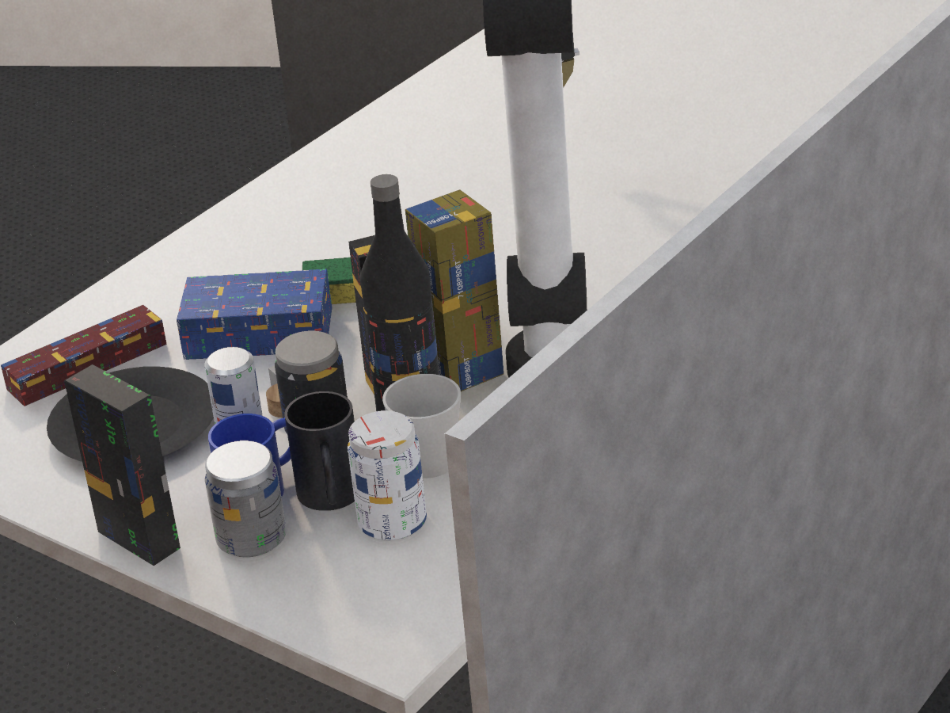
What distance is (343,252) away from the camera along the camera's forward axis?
261.2cm

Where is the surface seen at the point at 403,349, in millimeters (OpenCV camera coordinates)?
(-79, -7, 2205)

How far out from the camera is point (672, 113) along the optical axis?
287.1 centimetres

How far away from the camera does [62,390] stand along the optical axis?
2389 millimetres

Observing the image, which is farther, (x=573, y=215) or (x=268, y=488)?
(x=573, y=215)

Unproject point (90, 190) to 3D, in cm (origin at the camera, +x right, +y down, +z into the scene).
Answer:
(-84.2, -36.3, 440.5)

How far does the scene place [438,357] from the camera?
91.05 inches

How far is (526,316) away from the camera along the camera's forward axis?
2261 millimetres

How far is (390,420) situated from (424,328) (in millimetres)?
165

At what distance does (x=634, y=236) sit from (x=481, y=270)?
1.283 feet

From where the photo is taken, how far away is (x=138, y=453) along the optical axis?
202.6 cm

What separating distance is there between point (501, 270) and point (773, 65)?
0.68 meters

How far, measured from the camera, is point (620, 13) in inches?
124.88

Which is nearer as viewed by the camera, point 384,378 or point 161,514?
point 161,514

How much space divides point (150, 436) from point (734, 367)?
1.955 ft

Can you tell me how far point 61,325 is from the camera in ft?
8.24

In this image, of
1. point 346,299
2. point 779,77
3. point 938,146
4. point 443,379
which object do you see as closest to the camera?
point 443,379

